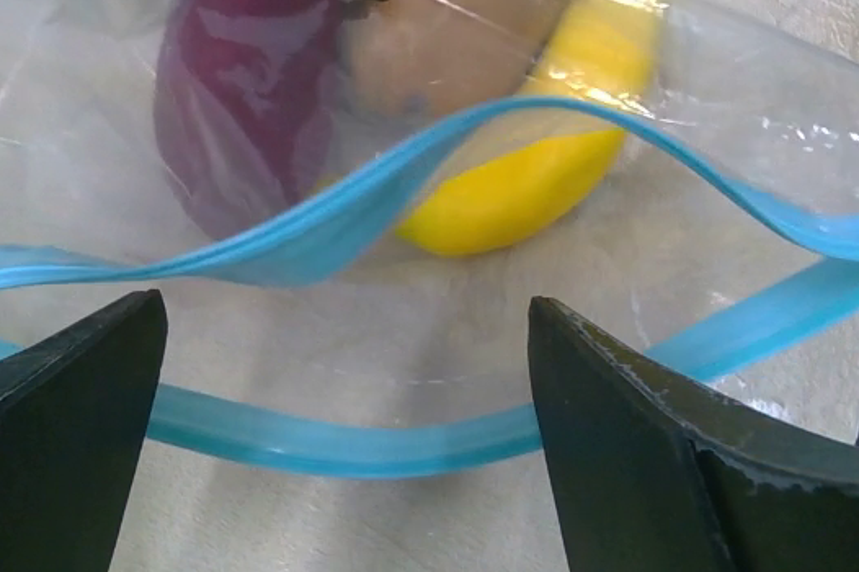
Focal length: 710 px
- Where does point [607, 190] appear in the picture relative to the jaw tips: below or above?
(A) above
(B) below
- A
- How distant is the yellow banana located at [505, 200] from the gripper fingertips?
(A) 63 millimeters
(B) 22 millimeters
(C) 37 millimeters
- A
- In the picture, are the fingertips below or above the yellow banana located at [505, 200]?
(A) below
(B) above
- A
